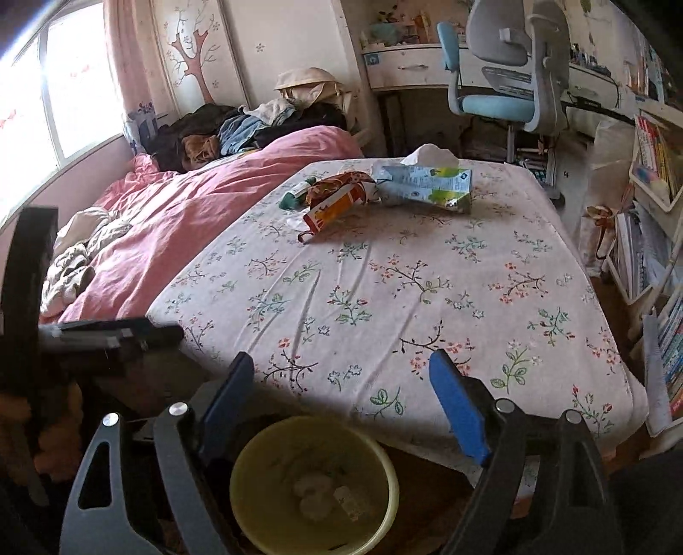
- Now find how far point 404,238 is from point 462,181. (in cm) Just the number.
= 11
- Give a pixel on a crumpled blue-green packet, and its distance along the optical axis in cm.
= 427,186, 30cm
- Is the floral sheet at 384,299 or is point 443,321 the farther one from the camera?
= floral sheet at 384,299
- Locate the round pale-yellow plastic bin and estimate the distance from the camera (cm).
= 314,483, 39cm
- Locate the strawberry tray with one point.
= Not in frame
